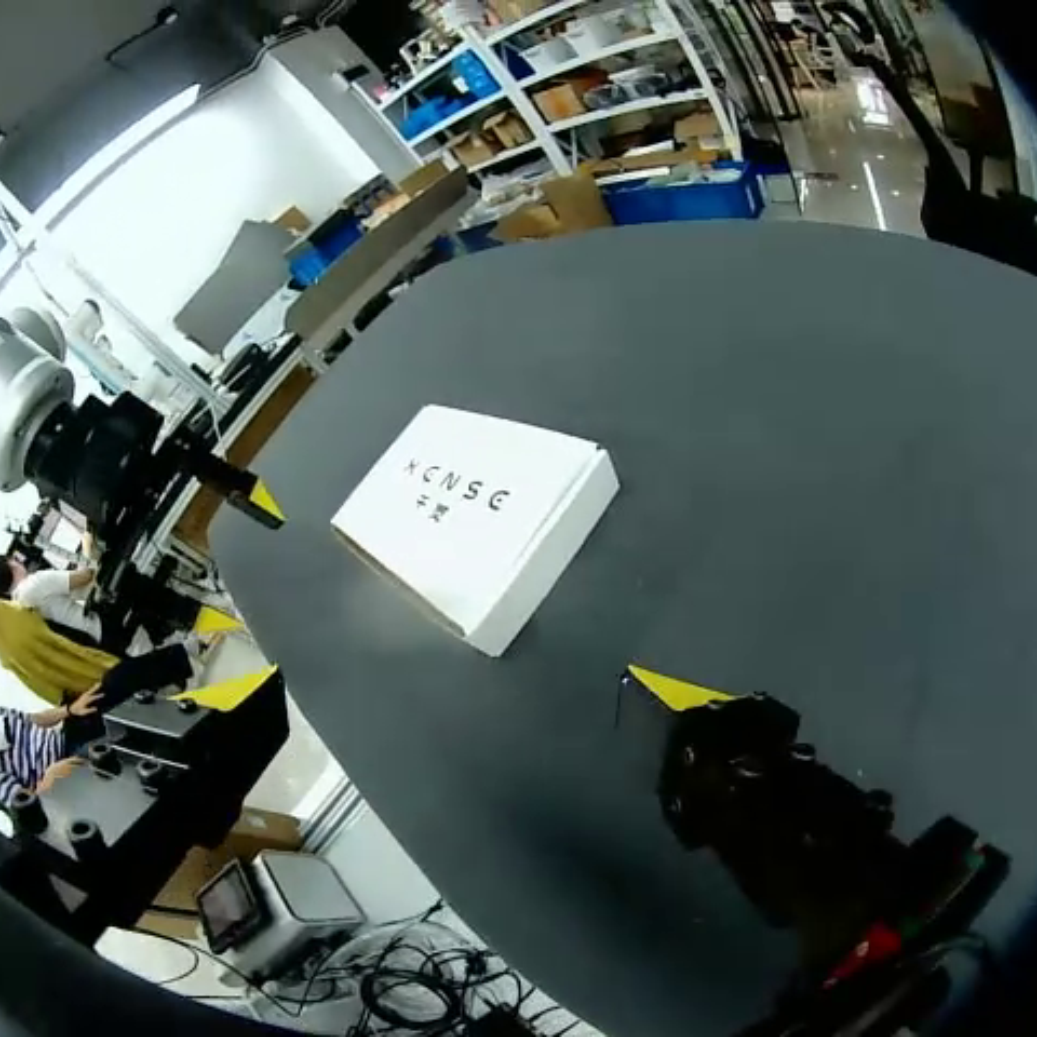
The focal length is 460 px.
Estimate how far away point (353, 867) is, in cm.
87.2
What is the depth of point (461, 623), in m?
0.249
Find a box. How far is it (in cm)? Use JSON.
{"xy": [474, 521], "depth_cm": 28.4}
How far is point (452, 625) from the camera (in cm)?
27.0
